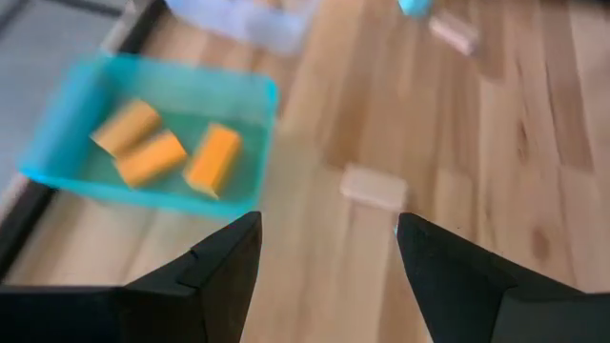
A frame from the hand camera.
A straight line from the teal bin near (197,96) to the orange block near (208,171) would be 9.1 cm long.
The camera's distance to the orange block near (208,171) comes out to 28.0 cm.
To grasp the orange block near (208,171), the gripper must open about 3.4 cm.
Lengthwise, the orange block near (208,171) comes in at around 6.5 cm.
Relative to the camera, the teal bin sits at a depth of 32.1 cm.
